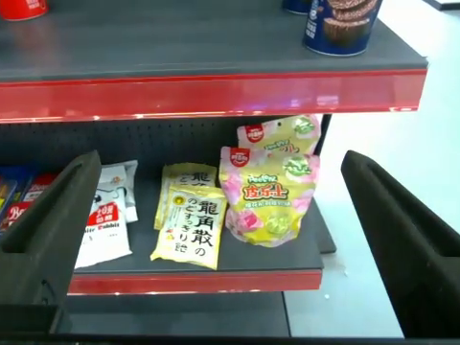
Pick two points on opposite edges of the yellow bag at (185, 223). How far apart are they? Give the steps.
Actual size: about 12.1 cm
Edges: (165, 220), (221, 229)
Size in pixels = sqrt((221 - 165)^2 + (229 - 220)^2) = 57 px
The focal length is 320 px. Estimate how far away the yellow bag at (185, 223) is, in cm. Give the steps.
Depth = focal length * actual size / size in pixels = 320 * 12.1 / 57 = 67.9 cm
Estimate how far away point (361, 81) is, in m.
0.310
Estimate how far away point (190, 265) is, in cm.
62.4
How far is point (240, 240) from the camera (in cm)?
66.3
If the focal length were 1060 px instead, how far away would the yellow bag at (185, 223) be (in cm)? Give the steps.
Depth = focal length * actual size / size in pixels = 1060 * 12.1 / 57 = 225.0 cm
